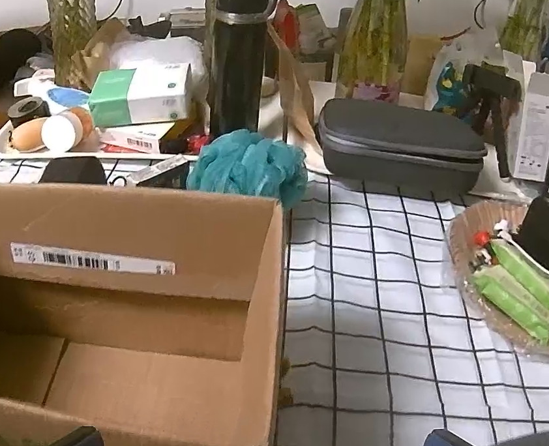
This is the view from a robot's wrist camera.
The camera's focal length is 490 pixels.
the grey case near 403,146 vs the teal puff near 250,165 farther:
The grey case.
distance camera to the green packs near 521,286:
461 mm.
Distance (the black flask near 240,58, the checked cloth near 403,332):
365 mm.
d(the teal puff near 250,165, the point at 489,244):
285 mm.
